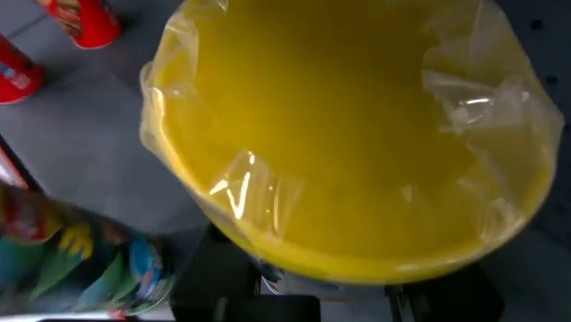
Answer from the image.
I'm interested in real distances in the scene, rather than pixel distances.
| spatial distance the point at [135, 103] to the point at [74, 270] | 24.7 centimetres. |
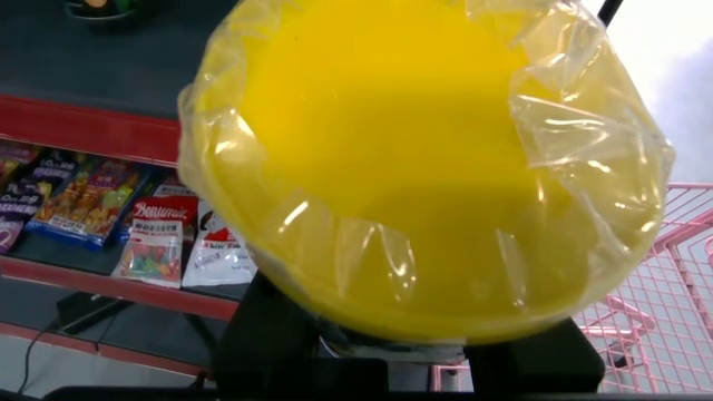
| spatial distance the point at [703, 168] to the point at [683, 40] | 102.3 centimetres. |
